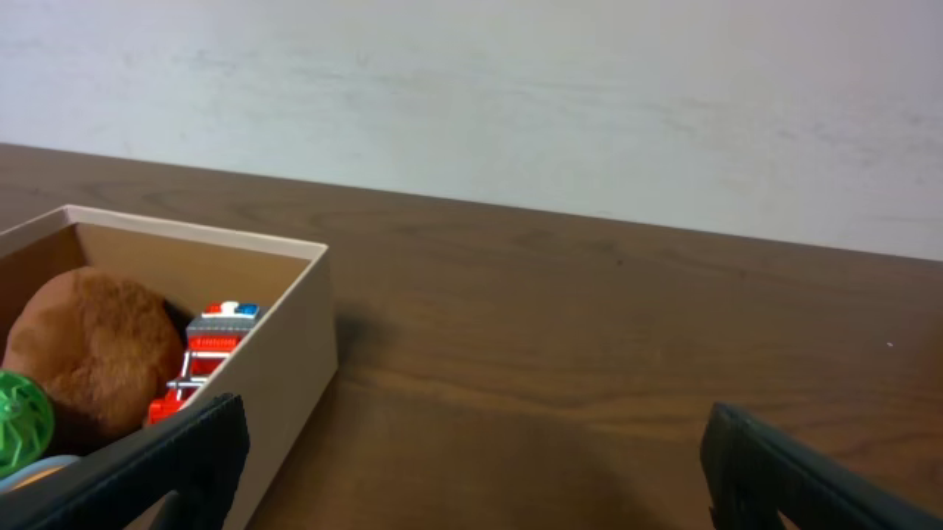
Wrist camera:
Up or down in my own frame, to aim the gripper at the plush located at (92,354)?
down
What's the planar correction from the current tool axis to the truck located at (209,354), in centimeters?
left 13.7 centimetres, then down 7.8 centimetres
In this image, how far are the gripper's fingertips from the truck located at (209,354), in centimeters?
~20.9 centimetres
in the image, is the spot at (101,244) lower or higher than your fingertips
higher
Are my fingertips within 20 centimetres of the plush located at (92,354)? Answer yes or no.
no
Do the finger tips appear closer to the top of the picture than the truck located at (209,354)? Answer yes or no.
no
